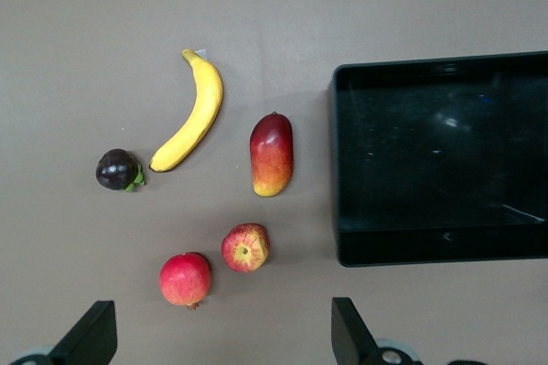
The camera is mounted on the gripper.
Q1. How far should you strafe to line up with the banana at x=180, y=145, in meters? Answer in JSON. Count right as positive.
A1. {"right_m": -0.092}

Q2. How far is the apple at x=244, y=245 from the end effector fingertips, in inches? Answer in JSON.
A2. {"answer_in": 14.3}

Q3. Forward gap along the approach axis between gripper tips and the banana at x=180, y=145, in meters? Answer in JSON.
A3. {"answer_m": 0.385}

